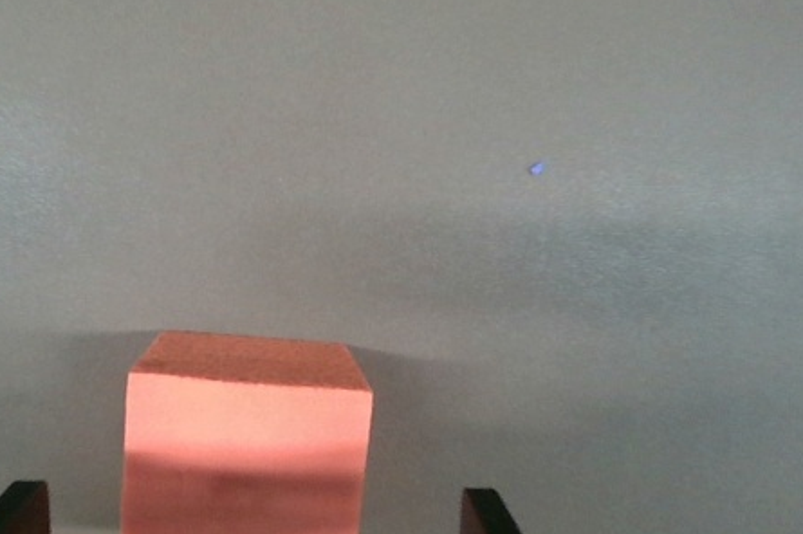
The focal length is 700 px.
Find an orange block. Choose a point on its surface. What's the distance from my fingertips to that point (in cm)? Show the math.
Where the fingertips would meet: at (255, 522), depth ≈ 16.4 cm
Orange block: at (248, 430), depth ≈ 17.2 cm
Forward = object depth − fingertip depth = 17.2 − 16.4 = 0.8 cm
Right of the fingertips ≈ -0.2 cm
Down from the fingertips ≈ -2.0 cm
Total distance = √(forward² + right² + down²) = √(0.8² + (-0.2)² + (-2.0)²) = 2.2 cm
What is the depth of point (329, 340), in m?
0.23
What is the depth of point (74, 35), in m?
0.22
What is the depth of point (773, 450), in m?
0.24
